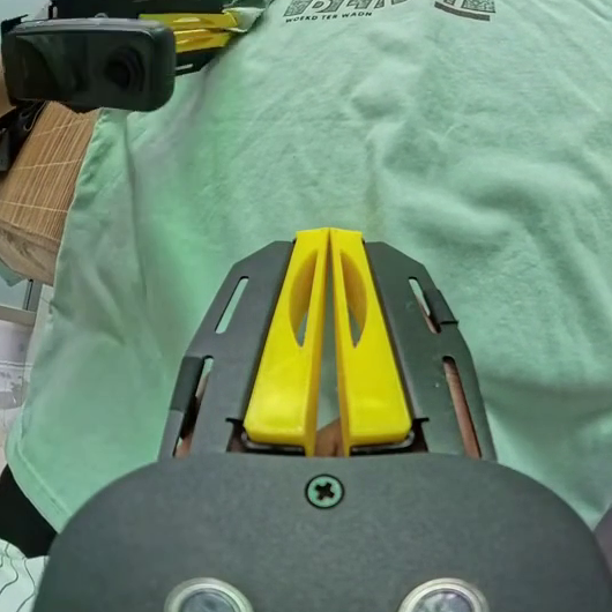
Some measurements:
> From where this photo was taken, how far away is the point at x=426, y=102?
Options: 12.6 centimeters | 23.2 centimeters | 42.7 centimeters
23.2 centimeters
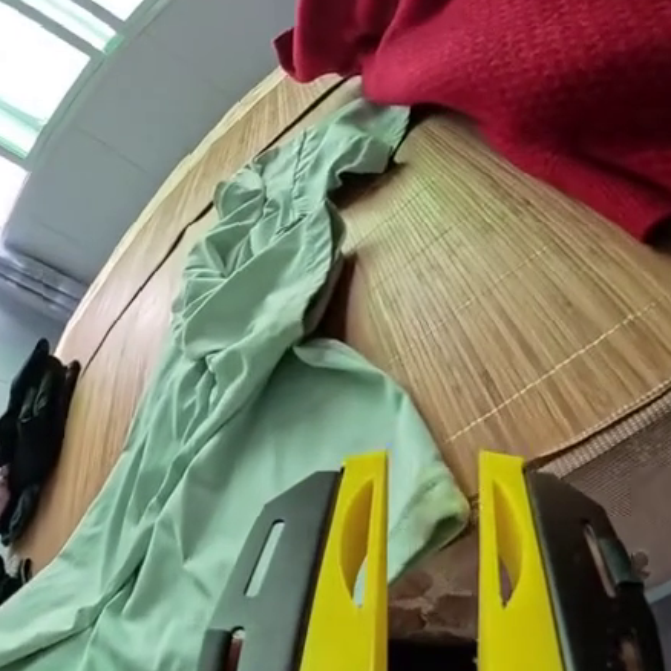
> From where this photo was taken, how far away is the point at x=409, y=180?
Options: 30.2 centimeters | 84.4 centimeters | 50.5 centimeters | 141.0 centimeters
50.5 centimeters
